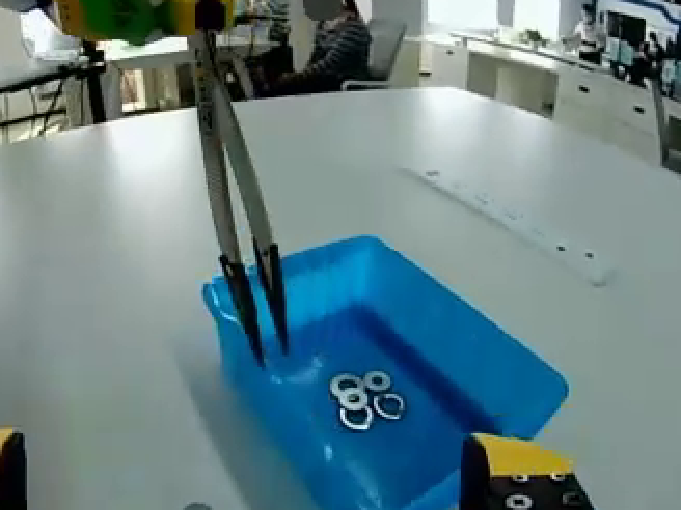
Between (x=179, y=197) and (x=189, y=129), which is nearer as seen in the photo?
(x=179, y=197)

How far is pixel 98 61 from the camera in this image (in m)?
0.843

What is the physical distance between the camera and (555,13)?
5306 millimetres

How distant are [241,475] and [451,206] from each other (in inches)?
14.22

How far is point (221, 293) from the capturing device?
231 mm

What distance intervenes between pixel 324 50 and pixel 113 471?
89.98 inches

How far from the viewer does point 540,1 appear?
516.0cm

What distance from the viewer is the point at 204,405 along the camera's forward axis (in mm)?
222

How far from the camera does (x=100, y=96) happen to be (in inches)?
35.82

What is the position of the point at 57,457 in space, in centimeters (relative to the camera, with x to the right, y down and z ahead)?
(-14.0, 10.8, 17.4)

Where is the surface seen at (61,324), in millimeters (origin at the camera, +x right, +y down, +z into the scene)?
(-192, 51, 259)

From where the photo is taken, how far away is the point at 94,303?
283mm

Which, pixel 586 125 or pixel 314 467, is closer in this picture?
pixel 314 467

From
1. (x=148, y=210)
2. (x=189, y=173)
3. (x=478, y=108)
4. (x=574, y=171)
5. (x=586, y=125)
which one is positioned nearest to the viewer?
(x=148, y=210)

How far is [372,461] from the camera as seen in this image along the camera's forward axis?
0.665ft

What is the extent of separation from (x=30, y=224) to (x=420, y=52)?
14.054ft

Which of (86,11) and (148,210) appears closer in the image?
(86,11)

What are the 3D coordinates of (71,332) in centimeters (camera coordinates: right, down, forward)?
(-17.9, 5.5, 25.3)

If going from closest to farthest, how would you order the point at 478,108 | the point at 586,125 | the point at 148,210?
the point at 148,210 → the point at 478,108 → the point at 586,125

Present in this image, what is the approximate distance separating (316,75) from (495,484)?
2225 millimetres

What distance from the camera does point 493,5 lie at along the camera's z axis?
5075 mm

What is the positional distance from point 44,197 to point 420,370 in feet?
1.478

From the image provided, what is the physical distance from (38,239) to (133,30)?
36.5 centimetres
